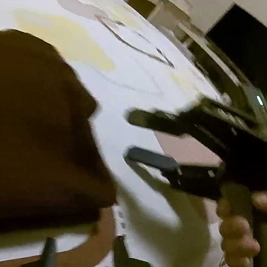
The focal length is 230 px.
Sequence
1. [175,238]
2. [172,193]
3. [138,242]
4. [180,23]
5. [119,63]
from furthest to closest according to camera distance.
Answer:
1. [180,23]
2. [119,63]
3. [172,193]
4. [175,238]
5. [138,242]

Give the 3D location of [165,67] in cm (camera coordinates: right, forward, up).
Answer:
(10.2, 68.8, 20.4)

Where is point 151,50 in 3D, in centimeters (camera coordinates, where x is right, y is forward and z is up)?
(7.0, 73.9, 27.7)

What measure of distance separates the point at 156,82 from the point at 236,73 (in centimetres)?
149.7

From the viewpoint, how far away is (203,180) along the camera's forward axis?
26.3 centimetres

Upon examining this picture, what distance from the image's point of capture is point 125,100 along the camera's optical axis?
37.8 cm

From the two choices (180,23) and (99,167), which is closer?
(99,167)

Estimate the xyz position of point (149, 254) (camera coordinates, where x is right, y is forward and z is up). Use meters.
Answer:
(0.019, 0.204, -0.115)

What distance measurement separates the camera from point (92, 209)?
0.184 m

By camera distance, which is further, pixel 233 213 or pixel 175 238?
pixel 175 238

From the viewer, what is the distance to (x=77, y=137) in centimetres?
19.5

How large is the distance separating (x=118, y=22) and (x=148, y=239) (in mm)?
738

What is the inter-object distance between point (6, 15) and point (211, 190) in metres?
0.449

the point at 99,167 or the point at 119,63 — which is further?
the point at 119,63

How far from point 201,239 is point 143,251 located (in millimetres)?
109

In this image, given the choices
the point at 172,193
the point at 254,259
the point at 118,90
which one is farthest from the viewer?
the point at 118,90

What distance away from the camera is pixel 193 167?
267mm

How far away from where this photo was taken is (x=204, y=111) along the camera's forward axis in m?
0.187

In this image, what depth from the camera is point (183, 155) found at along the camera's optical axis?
14.80 inches

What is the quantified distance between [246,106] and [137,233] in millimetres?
182

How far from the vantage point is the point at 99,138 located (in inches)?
10.65

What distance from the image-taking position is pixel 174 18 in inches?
84.55

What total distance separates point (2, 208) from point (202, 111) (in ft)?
0.545
